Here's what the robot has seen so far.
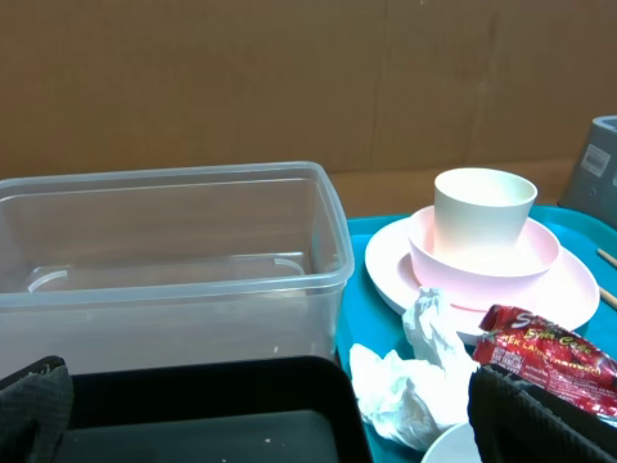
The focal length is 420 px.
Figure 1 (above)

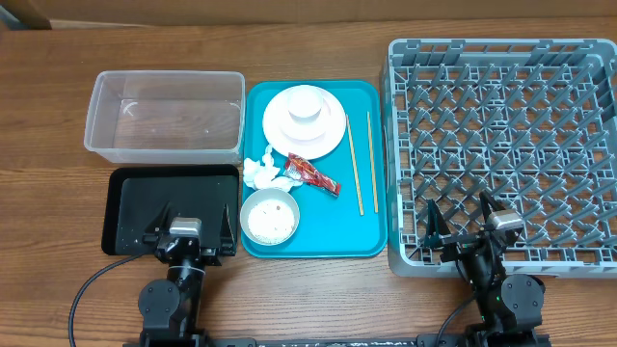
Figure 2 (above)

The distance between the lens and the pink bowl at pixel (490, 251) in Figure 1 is 0.343 metres.
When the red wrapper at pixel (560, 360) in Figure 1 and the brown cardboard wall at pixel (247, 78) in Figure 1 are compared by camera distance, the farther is the brown cardboard wall.
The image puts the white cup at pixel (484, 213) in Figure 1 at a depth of 0.329 metres.
